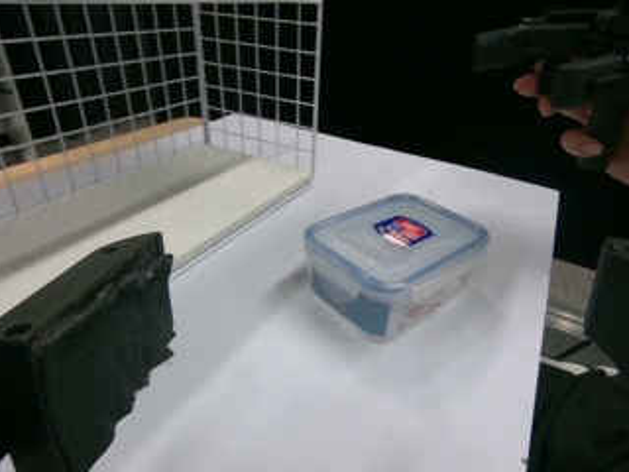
* **estimated depth of the point at [441, 69]:** 35.4 in
* **the point at [152, 160] depth:** 19.4 in
* **the point at [535, 201] camera range:** 19.2 in
* **lens-to-point at [555, 323] distance:** 48.6 in
* **farther from lens, the point at [419, 240] or the point at [118, 280]:** the point at [419, 240]
* **the point at [118, 280]–the point at [152, 160] distance:** 17.6 in
* **3D dist the point at [555, 323] to the point at [441, 69]:** 32.9 in
